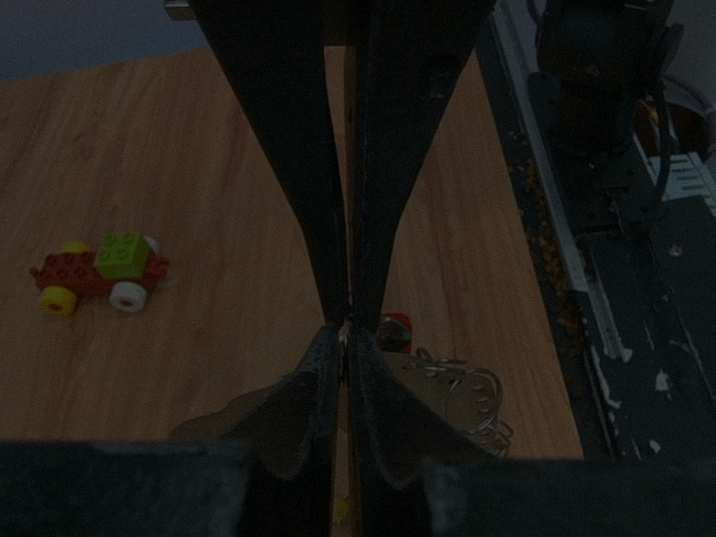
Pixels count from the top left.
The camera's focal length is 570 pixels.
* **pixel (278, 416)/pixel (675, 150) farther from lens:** pixel (675, 150)
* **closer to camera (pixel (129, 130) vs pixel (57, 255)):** pixel (57, 255)
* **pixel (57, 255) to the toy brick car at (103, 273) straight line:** 6.2 centimetres
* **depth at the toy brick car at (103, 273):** 44.3 centimetres
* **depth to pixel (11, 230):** 54.6 centimetres
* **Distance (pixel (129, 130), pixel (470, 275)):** 40.9 centimetres
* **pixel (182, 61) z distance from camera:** 68.3 centimetres
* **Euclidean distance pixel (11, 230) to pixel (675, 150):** 61.4 centimetres
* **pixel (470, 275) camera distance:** 43.7 centimetres
